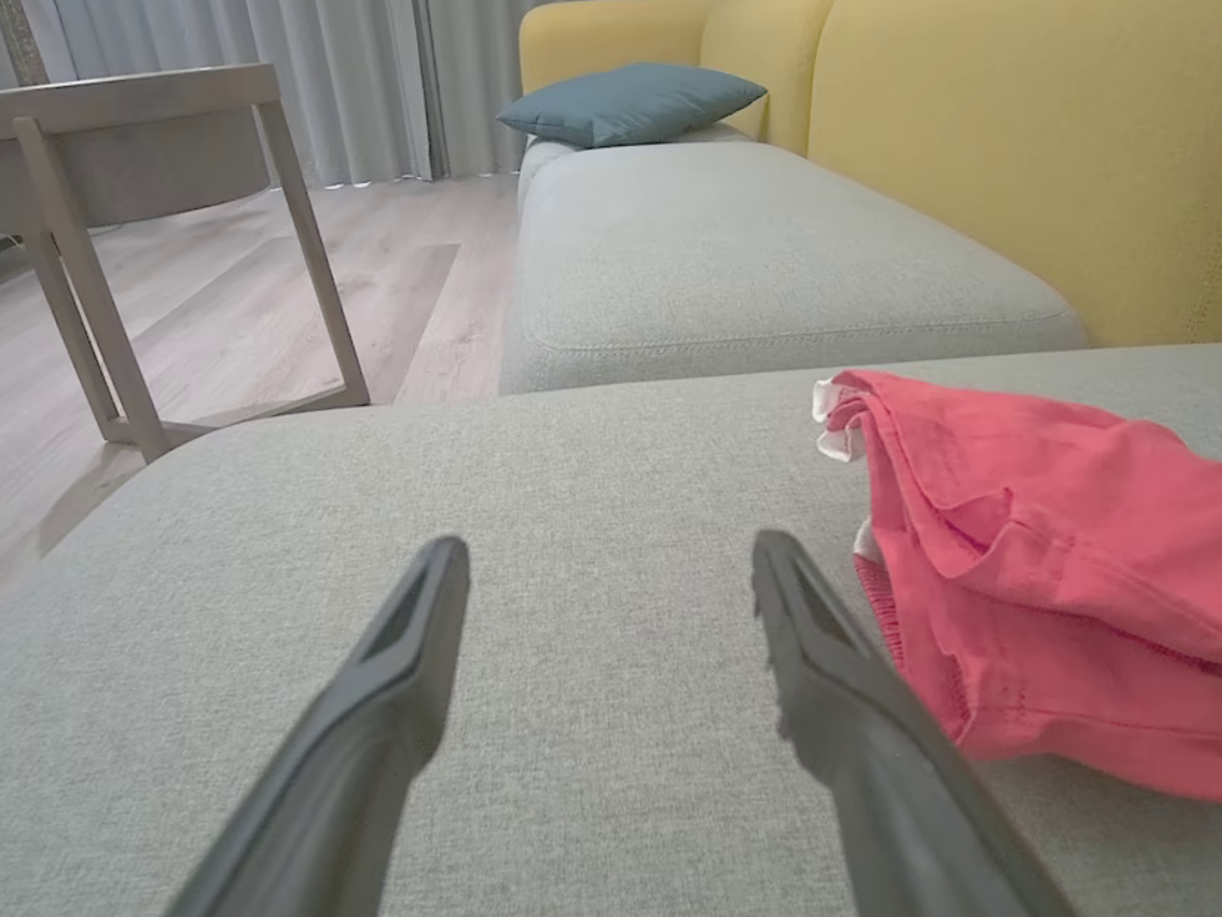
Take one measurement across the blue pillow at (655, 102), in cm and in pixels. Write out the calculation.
True span ≈ 65.3 cm
Edges: (499, 115), (766, 93)
Span in the image = √((766 − 499)² + (115 − 93)²) = 268 px
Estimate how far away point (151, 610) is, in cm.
31.4
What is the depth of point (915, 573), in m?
0.206
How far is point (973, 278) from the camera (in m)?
0.702
